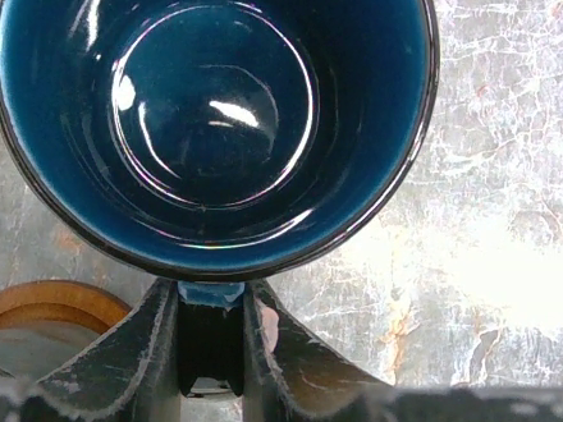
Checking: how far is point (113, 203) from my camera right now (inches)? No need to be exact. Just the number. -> 5
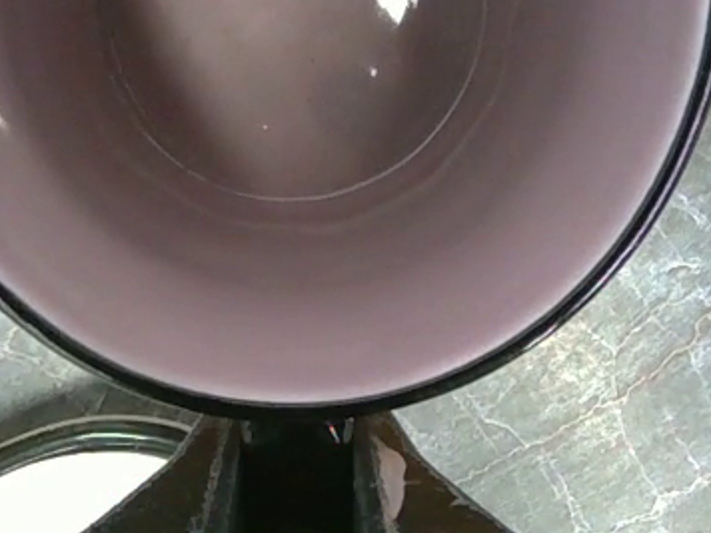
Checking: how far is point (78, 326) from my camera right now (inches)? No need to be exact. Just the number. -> 4
